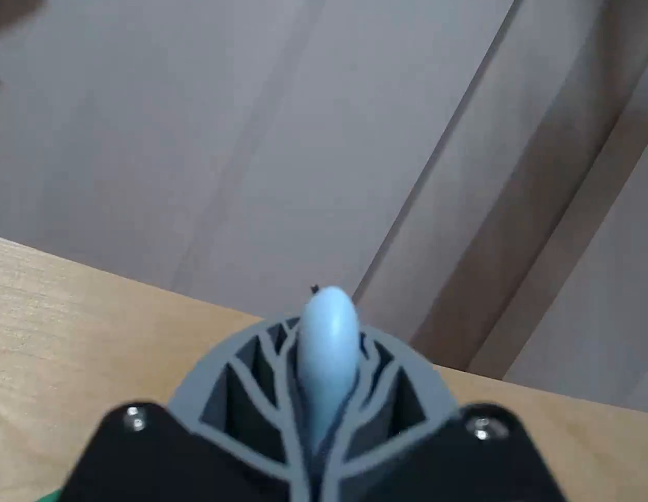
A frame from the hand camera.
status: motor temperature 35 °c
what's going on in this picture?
a gripper with grey, ribbed fingers is holding a smooth light blue object above a pale wooden surface, with grey panels behind it.
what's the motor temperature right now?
the motor temperature is 35 °c.
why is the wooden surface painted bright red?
it isn't red, it's a pale, natural wood colour.
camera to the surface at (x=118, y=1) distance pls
Approximately 4.1 feet
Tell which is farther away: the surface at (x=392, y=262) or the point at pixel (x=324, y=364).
The surface at (x=392, y=262)
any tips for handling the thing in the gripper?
keep a gentle, steady grip on it since its surface looks smooth and could slip.
